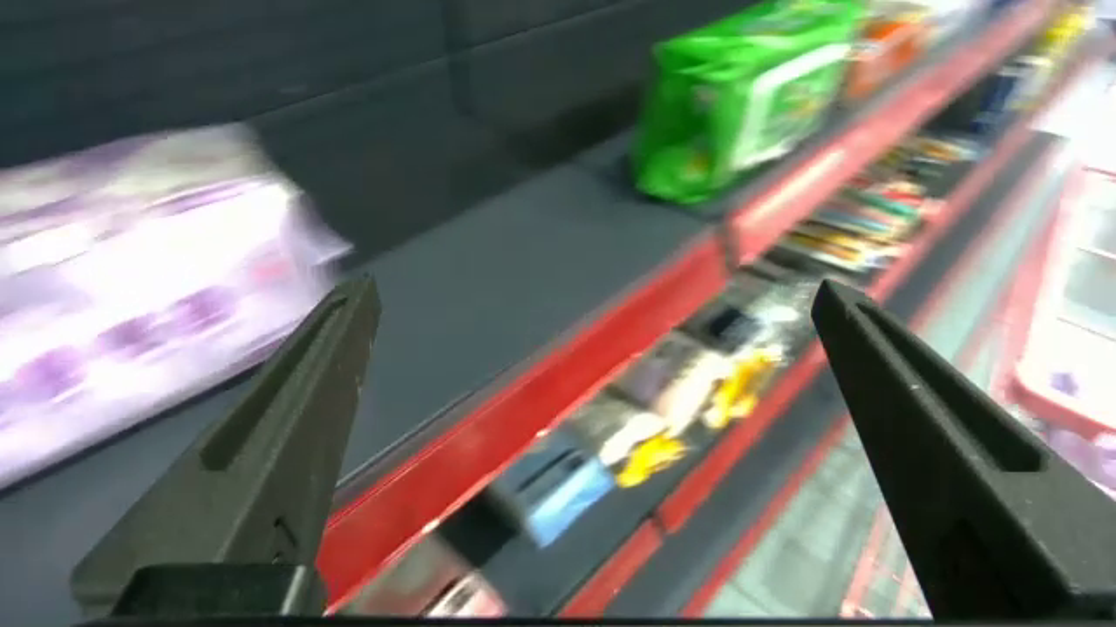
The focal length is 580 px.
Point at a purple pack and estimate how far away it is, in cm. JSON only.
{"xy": [150, 305], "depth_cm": 27.7}
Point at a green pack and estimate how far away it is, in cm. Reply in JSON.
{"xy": [750, 87], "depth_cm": 37.4}
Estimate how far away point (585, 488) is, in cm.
70.1
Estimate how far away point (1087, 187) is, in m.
0.792
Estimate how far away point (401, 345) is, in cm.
33.3
